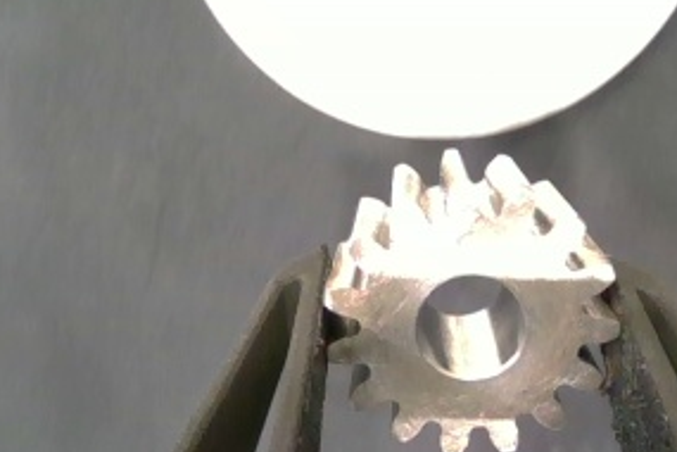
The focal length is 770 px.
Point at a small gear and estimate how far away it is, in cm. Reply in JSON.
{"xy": [464, 360], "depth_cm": 11.9}
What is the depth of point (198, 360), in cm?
21.9
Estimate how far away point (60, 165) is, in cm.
21.0
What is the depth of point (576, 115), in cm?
20.8
